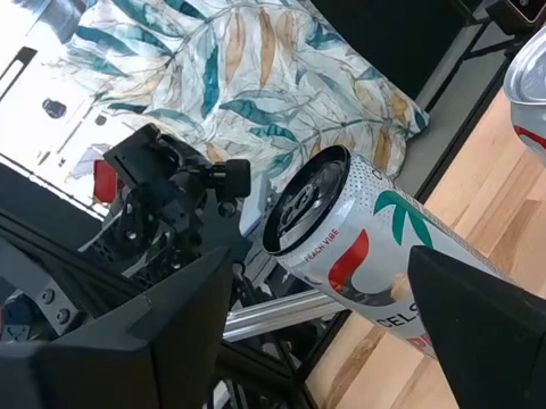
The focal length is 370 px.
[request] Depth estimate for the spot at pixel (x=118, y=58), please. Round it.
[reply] 109 cm
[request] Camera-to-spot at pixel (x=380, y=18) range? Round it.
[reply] 238 cm
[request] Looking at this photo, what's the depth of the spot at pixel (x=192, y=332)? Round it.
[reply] 7 cm
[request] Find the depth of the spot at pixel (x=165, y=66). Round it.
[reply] 109 cm
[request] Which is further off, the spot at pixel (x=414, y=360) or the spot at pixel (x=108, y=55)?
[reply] The spot at pixel (x=108, y=55)
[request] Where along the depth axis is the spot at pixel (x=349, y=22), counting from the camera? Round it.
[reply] 235 cm
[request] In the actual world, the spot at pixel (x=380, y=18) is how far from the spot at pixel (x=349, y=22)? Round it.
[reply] 22 cm
